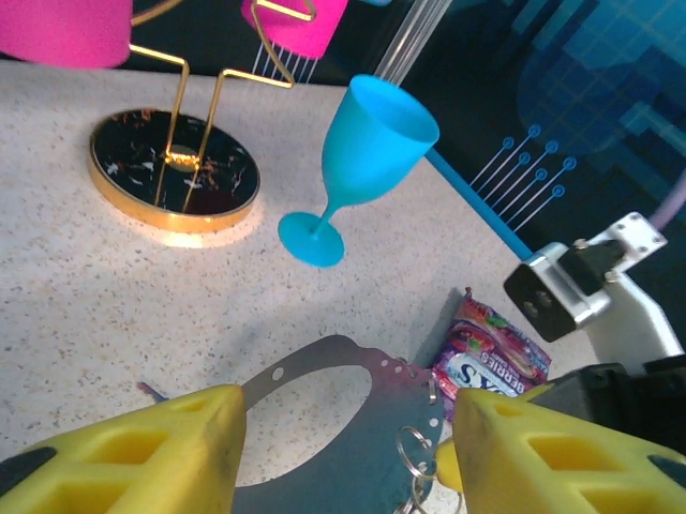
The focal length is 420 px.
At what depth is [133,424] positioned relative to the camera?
0.237ft

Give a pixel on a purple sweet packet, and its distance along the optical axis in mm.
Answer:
(495, 349), 414 mm

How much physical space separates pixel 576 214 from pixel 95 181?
2.044 ft

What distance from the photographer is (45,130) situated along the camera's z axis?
0.369m

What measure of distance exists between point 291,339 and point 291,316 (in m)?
0.023

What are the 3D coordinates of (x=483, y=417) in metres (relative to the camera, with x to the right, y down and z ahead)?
(0.025, 0.029, 0.074)

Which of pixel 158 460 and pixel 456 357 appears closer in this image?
pixel 158 460

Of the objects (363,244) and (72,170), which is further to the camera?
(363,244)

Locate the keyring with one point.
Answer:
[413, 439]

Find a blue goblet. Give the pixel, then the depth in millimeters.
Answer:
[364, 162], 326 millimeters

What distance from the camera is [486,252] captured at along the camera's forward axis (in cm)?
59.3

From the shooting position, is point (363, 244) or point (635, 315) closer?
point (635, 315)

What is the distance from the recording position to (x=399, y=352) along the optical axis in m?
0.397

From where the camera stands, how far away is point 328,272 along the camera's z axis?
42.1cm

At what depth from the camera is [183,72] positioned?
0.328 meters

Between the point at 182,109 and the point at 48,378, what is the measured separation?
333 millimetres

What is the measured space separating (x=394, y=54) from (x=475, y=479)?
0.769 m

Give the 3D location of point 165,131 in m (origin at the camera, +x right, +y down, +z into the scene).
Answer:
(-0.175, -0.124, 0.410)

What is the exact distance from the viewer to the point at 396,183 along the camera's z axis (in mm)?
356

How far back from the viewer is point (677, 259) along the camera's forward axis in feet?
1.801
